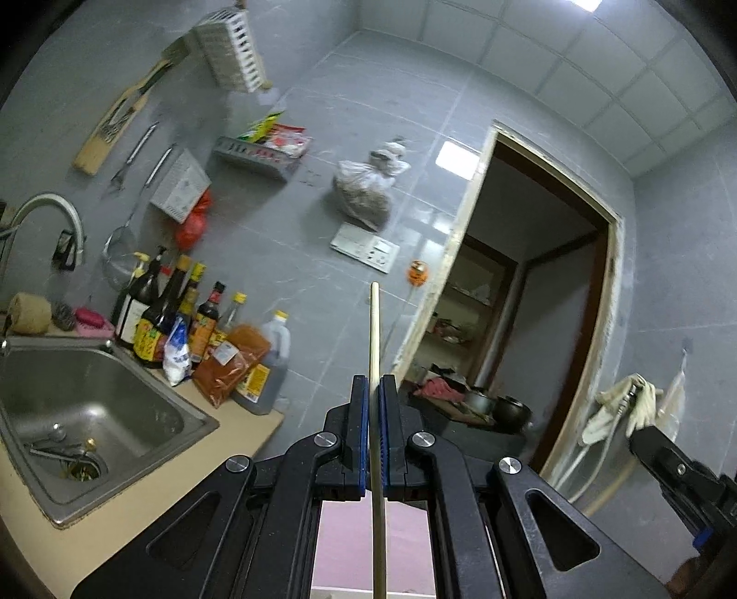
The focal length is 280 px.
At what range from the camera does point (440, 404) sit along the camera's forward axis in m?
1.300

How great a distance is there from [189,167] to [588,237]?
188.0cm

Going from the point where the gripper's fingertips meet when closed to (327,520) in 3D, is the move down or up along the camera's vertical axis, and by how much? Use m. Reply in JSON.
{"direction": "down", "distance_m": 0.272}

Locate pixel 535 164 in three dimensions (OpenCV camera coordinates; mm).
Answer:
(673, -595, 895)

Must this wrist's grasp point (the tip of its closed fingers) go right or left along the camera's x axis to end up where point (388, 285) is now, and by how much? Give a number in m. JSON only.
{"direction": "right", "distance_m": 0.049}

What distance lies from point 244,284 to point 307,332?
0.223 meters

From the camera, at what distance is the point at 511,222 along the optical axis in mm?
1837

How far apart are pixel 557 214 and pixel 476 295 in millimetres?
901

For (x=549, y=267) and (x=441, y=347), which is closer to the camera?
(x=549, y=267)

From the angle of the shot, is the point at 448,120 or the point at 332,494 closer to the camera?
the point at 332,494

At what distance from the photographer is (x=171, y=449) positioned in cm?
30.2

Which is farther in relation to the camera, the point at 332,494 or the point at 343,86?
the point at 343,86

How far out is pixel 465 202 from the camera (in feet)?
2.613

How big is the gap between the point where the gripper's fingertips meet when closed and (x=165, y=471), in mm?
342

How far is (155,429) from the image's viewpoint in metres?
0.406

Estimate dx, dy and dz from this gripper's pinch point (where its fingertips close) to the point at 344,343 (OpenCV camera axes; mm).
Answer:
(-65, 50, 599)

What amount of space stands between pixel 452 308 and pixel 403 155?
1.525m

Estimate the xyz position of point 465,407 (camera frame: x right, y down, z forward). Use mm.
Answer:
(496, 502, 1357)

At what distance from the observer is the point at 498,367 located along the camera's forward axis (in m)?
1.808

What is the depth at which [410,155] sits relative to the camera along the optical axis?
0.792 metres

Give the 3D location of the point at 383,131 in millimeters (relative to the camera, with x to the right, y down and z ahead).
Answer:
(42, -589, 794)

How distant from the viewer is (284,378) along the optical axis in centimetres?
70.8

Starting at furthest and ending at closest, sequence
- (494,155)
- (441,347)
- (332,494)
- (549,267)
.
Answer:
(441,347), (549,267), (494,155), (332,494)

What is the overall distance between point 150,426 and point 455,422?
1.073 m

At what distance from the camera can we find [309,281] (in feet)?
2.412

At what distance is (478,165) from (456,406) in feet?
3.668

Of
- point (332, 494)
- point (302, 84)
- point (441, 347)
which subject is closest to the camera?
point (332, 494)
